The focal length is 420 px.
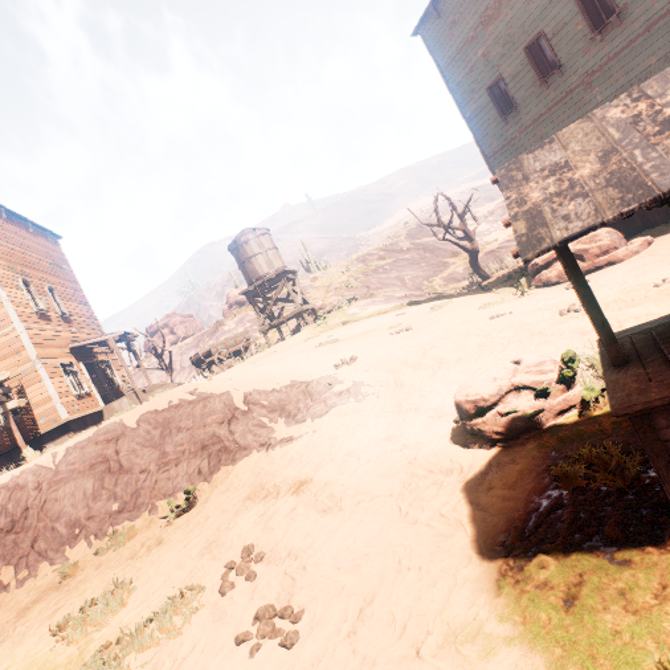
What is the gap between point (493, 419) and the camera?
455 cm

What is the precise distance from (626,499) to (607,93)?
13.9 m

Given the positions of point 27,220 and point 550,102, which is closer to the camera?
point 550,102

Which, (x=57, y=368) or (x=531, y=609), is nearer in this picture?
(x=531, y=609)

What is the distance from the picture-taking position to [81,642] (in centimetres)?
498

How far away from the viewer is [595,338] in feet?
21.0

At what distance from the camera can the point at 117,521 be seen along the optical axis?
922 cm

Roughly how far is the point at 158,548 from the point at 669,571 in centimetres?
697

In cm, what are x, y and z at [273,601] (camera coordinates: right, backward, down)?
(-55, -383, 236)

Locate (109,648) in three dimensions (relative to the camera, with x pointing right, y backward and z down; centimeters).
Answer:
(-238, -453, 328)

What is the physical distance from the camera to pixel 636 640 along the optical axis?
6.68ft

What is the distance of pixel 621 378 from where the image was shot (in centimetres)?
268

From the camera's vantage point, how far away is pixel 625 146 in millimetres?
2219

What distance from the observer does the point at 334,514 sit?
496 centimetres

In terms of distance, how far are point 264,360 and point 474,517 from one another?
1560 centimetres

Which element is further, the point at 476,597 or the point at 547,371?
the point at 547,371

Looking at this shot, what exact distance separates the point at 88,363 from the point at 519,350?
19.3m

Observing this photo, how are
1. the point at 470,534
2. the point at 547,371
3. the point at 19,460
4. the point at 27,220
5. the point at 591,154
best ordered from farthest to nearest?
the point at 27,220 > the point at 19,460 > the point at 547,371 > the point at 470,534 > the point at 591,154

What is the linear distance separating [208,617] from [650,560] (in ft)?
12.2

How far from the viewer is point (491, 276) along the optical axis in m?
26.2

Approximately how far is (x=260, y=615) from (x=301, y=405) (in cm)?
635

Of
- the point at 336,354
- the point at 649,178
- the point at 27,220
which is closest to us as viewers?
the point at 649,178

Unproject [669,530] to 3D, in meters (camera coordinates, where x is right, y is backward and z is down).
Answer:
(1.93, -2.51, 1.12)
